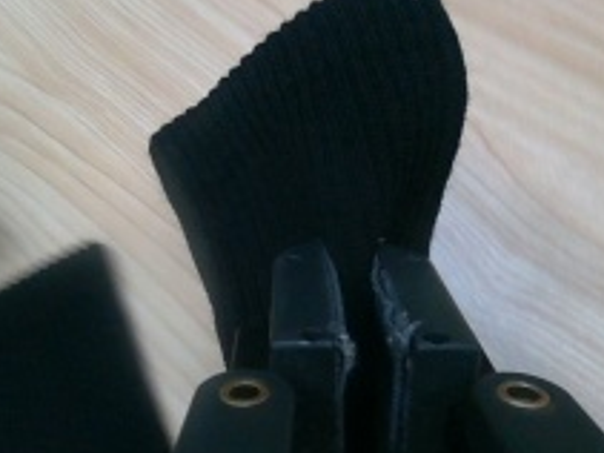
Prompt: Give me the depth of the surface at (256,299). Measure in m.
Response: About 0.117 m.

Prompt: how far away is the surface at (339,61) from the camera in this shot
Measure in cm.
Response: 11.7 cm or so.

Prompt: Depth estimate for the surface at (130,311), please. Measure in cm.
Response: Maybe 19.8 cm.

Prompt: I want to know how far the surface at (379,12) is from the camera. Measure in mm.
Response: Roughly 117 mm.

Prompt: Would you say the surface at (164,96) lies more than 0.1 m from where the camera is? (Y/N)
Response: Y

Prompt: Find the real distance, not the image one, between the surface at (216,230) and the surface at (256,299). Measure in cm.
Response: 1.7 cm or so.

